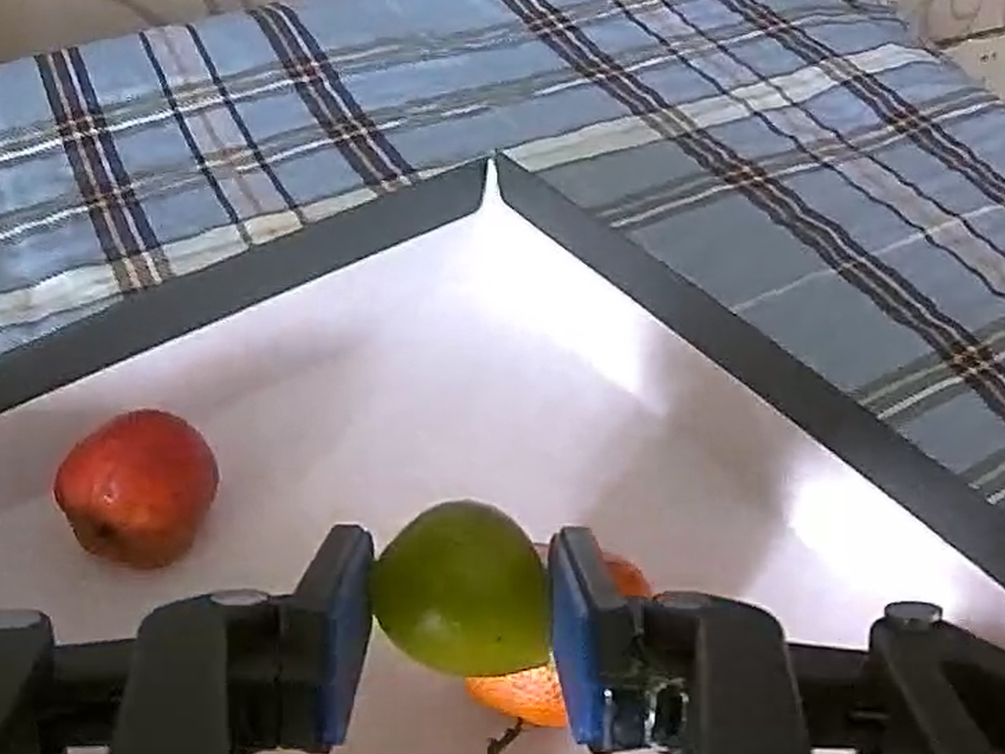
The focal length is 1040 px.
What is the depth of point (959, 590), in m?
0.190
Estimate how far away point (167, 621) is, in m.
0.096
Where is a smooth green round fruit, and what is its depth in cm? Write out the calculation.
Pixel: (460, 607)
Edges: (460, 500), (460, 678)
Span in the image = 678 - 500 = 178 px
Physical span ~ 2.5 cm
Distance = focal length * physical span / span in the image = 1040 * 2.5 / 178 = 14.6 cm
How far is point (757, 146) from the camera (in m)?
0.355
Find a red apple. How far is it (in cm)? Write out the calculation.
Pixel: (133, 485)
Edges: (99, 427), (185, 556)
Span in the image = sqrt((185 - 99)**2 + (556 - 427)**2) = 155 px
Physical span ~ 3.3 cm
Distance = focal length * physical span / span in the image = 1040 * 3.3 / 155 = 22.1 cm
